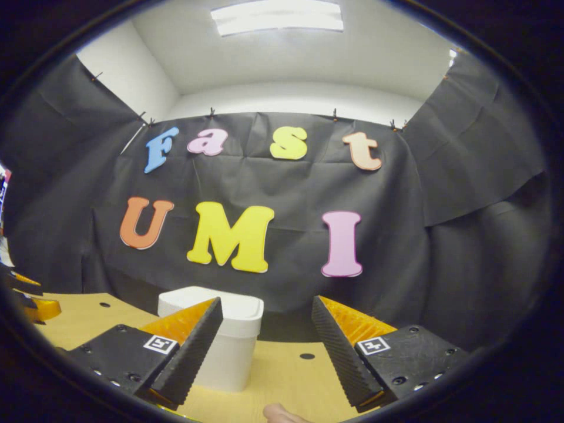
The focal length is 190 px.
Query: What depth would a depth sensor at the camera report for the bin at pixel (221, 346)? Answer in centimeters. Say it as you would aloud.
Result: twenty-two centimetres
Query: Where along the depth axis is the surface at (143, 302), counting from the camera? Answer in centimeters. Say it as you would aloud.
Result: fifty-eight centimetres
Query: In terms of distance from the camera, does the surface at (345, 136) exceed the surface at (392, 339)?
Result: yes
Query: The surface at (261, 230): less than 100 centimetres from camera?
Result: yes
